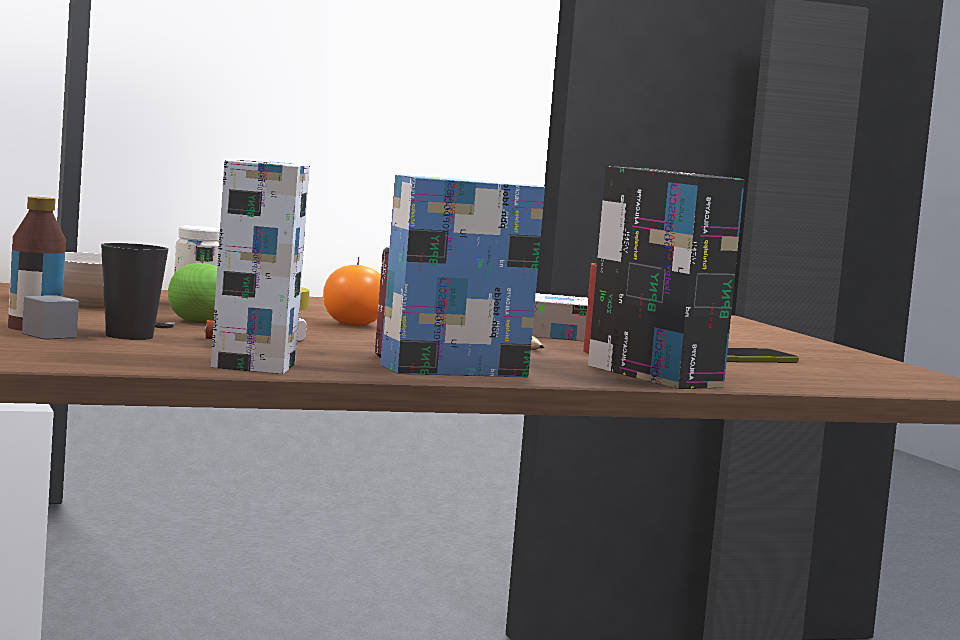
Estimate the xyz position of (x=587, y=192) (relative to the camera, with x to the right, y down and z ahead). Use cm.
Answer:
(21.3, -25.2, 354.0)

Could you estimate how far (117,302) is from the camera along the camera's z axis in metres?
1.95

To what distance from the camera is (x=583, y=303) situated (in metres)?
2.30

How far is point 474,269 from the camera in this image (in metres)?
1.88

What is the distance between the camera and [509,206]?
1.89 m

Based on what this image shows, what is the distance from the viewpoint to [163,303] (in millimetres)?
2316

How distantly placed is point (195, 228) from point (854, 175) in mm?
1850

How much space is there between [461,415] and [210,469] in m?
1.46

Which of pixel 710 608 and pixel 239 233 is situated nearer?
pixel 239 233

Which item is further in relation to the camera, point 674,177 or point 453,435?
point 453,435

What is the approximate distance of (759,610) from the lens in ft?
11.76

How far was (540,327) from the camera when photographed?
2.28 metres

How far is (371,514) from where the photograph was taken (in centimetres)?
470.9

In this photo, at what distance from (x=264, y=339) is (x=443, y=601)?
221.7cm

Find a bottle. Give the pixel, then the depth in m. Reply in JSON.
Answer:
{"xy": [36, 258], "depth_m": 1.945}

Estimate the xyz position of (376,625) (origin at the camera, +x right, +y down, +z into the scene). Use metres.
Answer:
(-0.214, 0.632, 3.700)

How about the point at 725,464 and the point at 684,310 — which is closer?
the point at 684,310

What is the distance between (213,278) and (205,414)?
3924mm
